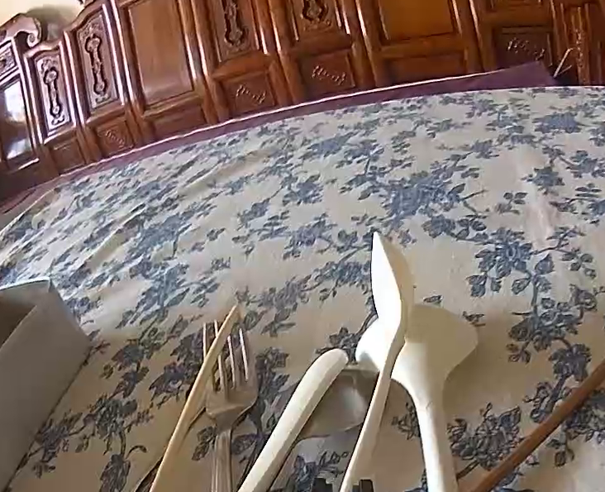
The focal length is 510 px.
Relative to the camera, the spot at column 240, row 35 sits at a depth of 130.4 cm.
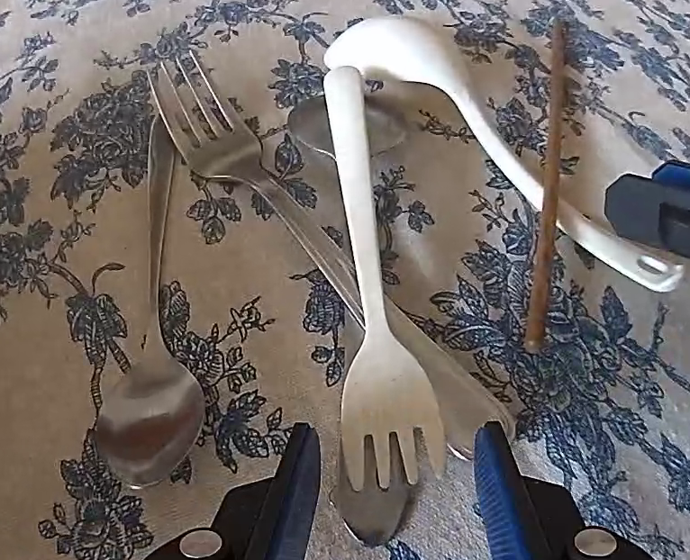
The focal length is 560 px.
Relative to the camera, the spot at column 350, row 409 sits at a depth of 14.1 cm.
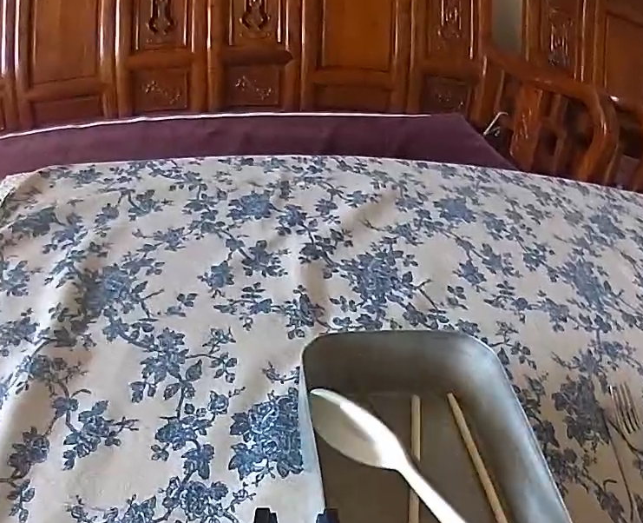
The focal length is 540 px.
Relative to the camera, the spot at column 126, row 179 sits at a depth of 62.2 cm.
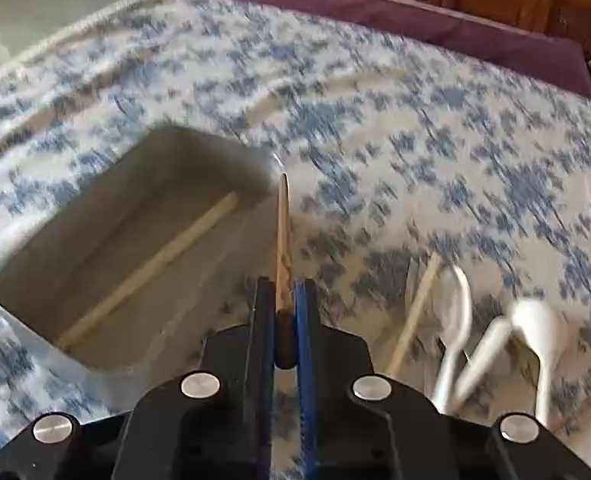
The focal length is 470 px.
Relative to the camera, the spot at column 142, row 153 sits at a depth of 36.1 cm.
